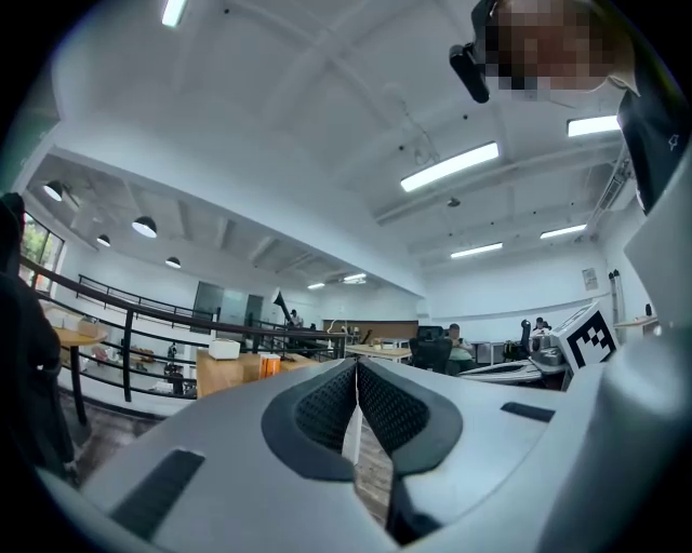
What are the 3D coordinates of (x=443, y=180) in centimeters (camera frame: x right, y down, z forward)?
(163.8, -170.6, 243.0)

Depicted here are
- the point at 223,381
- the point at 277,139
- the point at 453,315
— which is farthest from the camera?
the point at 453,315

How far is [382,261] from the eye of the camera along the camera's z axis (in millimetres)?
3459

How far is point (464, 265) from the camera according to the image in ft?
14.668

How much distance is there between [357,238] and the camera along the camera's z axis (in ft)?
9.833

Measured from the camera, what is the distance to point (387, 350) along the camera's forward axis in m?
2.496

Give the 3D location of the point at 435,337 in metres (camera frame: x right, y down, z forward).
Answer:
(0.982, 0.705, 1.732)

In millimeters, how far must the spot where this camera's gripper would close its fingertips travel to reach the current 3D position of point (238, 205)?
2081

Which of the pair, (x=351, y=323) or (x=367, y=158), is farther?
(x=351, y=323)

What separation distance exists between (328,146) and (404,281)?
335.8 cm

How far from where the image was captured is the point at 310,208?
2.314 metres

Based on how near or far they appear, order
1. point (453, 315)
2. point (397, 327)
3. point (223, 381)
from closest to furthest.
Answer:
point (223, 381) < point (453, 315) < point (397, 327)

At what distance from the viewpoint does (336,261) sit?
2630mm

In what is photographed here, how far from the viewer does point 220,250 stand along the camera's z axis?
512.9 cm

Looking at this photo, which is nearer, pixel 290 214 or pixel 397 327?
pixel 290 214

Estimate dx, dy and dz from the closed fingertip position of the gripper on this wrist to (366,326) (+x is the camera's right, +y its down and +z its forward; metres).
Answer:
(0.552, 1.785, 5.814)

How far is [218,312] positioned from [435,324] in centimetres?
726.2

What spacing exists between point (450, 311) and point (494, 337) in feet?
4.845

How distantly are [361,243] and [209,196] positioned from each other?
244.5 cm

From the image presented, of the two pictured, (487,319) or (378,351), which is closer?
(378,351)

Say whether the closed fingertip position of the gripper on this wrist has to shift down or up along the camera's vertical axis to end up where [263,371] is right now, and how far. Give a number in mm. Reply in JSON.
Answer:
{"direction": "down", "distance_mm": 423}

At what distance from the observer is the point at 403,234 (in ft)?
13.437

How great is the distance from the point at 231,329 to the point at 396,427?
70.28 inches

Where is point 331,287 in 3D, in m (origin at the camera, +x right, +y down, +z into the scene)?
(-0.840, 0.460, 7.041)

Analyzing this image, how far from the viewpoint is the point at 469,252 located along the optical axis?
3318 millimetres

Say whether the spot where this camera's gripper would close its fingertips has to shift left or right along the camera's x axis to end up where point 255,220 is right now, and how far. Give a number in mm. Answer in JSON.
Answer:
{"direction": "left", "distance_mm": 1092}

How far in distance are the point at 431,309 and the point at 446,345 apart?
3.517m
